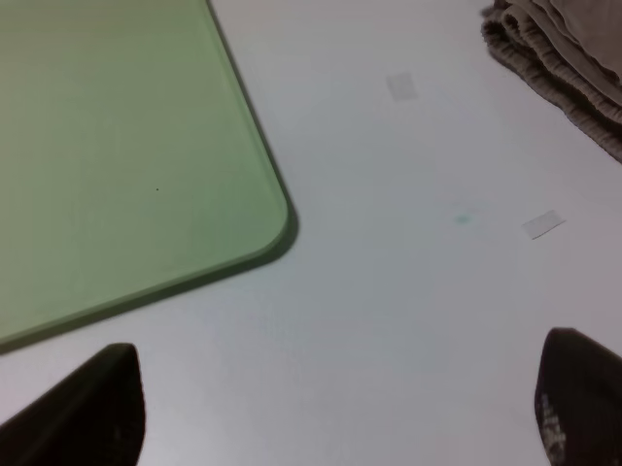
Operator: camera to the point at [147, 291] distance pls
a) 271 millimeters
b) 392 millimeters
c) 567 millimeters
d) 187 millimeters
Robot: b) 392 millimeters
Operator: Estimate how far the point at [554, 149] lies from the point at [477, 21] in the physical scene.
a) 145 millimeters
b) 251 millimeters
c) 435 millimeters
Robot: a) 145 millimeters
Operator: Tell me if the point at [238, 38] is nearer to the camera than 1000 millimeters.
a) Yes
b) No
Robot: a) Yes
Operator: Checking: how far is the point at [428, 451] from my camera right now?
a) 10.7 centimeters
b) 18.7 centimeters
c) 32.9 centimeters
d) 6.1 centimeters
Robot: c) 32.9 centimeters
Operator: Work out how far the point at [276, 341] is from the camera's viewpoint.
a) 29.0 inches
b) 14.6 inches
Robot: b) 14.6 inches
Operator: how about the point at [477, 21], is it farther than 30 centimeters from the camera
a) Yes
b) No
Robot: a) Yes
